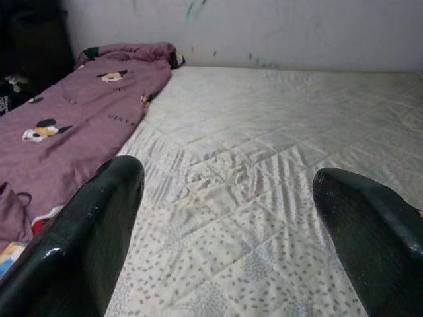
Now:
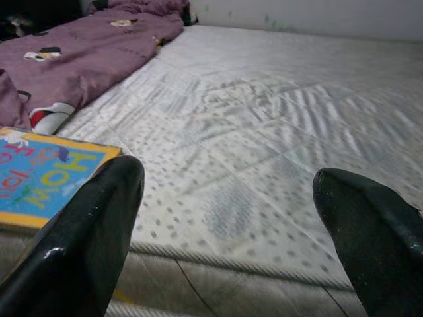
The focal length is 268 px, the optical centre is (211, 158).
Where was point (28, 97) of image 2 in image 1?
[29, 199]
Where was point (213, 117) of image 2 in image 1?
[195, 204]
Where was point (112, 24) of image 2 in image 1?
[102, 79]
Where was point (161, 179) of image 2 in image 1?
[148, 290]
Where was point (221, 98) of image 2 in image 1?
[204, 174]
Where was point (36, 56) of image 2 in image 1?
[34, 134]
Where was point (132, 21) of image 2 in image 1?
[121, 73]
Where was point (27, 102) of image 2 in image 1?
[28, 204]
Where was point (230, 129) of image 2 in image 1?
[209, 220]
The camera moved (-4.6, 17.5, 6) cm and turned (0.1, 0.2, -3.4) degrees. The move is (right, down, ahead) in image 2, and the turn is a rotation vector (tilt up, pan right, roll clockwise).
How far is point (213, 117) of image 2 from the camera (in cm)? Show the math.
Match in image 1: (195, 204)
Lens distortion: small
Without the rotation = (195, 204) rotated by (-0.1, -0.2, 3.4) degrees = (191, 203)
Shift in y = 203 − 117 = 86 px
Pixels from centre = 203 − 158 = 45 px
Depth = (focal length × move down − pixels from centre × move ahead) ÷ shift = (268 × 17.5 − 45 × 6) ÷ 86 = (4690 − 270) ÷ 86 = 4420 ÷ 86 = 51.4 cm
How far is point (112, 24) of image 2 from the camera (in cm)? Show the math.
Match in image 1: (102, 79)
Lens distortion: small
Without the rotation = (102, 79) rotated by (-0.1, -0.2, 3.4) degrees = (106, 73)
Shift in y = 73 − 24 = 49 px
Pixels from centre = 73 − 158 = -85 px
Depth = (focal length × move down − pixels from centre × move ahead) ÷ shift = (268 × 17.5 − (-85) × 6) ÷ 49 = (4690 − (-510)) ÷ 49 = 5200 ÷ 49 = 106.1 cm
